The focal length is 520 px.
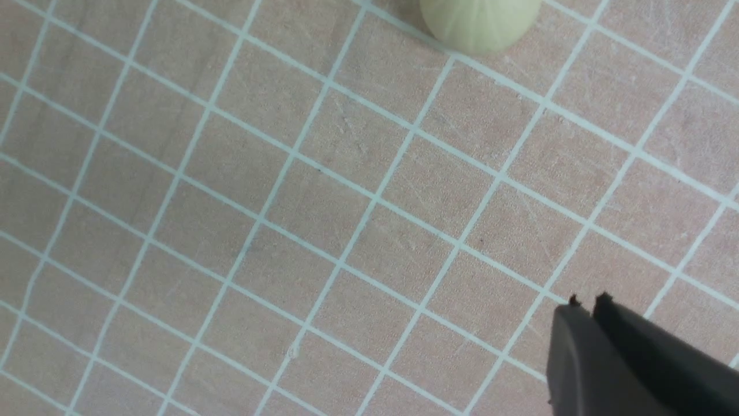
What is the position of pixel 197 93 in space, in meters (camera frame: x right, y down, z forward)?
(-0.094, -0.064, 0.270)

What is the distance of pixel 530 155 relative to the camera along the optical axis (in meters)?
0.255

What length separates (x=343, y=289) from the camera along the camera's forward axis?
0.277 meters

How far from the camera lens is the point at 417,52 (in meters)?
0.255

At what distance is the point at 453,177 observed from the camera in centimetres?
26.1

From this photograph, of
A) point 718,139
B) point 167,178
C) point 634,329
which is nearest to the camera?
point 634,329

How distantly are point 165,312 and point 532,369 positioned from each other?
200 mm

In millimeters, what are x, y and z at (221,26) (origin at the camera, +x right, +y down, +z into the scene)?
(-79, -95, 263)

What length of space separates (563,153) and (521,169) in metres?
0.021

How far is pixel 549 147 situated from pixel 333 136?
107mm

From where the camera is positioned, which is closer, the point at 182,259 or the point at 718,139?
the point at 718,139

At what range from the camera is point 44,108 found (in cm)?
28.1

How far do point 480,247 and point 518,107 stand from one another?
0.233 feet

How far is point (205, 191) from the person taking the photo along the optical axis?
277 millimetres

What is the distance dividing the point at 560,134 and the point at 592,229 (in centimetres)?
4.9

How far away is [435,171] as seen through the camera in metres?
0.262

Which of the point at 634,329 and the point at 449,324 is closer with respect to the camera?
the point at 634,329

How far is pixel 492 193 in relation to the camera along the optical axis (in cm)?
26.0

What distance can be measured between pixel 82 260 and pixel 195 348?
7.9cm

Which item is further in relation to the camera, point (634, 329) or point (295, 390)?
point (295, 390)

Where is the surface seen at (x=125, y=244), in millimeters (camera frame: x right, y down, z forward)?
(-139, 15, 287)

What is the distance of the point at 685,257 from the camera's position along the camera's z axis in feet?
0.833

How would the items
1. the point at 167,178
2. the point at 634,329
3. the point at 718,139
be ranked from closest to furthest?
the point at 634,329, the point at 718,139, the point at 167,178
